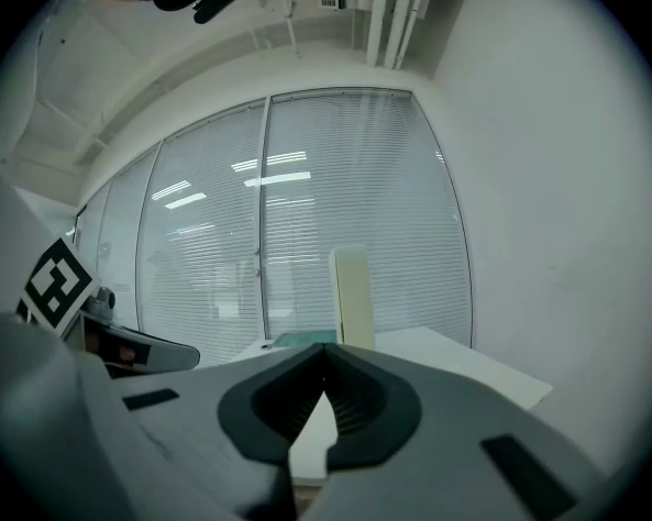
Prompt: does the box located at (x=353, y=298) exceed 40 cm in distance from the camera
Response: No.

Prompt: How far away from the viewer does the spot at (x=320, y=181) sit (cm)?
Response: 81.8 cm.

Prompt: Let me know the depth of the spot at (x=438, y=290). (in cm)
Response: 73.3 cm.

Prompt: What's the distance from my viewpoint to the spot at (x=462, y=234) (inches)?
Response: 29.5 in.

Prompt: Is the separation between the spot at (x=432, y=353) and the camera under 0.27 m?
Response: No.

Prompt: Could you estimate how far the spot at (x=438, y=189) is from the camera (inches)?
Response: 30.7 in.

